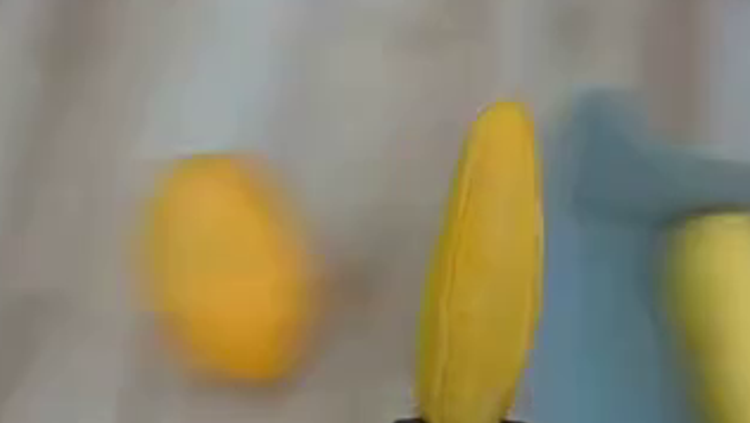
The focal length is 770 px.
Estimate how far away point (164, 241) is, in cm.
24.4
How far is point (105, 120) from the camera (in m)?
0.290
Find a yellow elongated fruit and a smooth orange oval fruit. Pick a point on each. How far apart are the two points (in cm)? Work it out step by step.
Yellow elongated fruit: at (480, 312), depth: about 10.3 cm
Smooth orange oval fruit: at (226, 262), depth: about 23.3 cm
Offset in the image plane: about 6.4 cm
Depth offset = 23.3 - 10.3 = 13.0 cm
Straight-line distance = sqrt(offset in the image plane^2 + depth offset^2) = sqrt(6.4^2 + 13.0^2) = 14.5 cm
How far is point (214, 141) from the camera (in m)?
0.297
